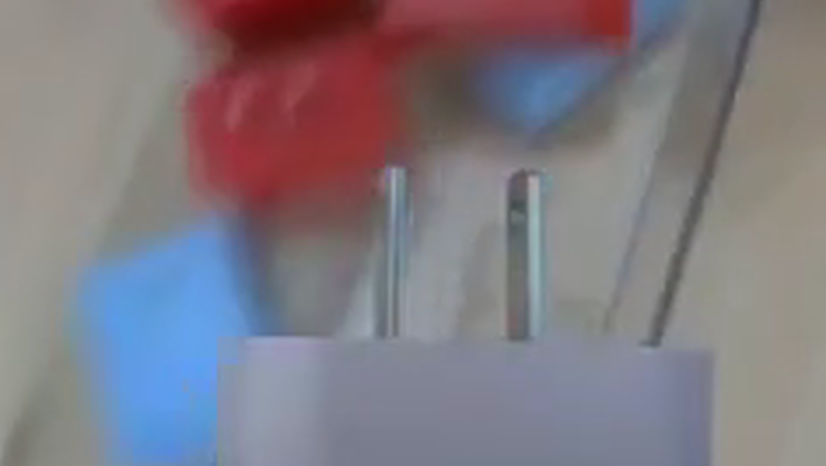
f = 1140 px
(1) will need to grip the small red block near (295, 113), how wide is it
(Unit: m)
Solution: 0.032 m
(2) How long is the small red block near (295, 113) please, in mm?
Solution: 47 mm
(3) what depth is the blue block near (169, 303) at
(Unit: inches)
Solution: 11.1 in
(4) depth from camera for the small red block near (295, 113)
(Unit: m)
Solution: 0.254 m
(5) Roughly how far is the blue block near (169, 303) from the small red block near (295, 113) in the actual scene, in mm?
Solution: 60 mm
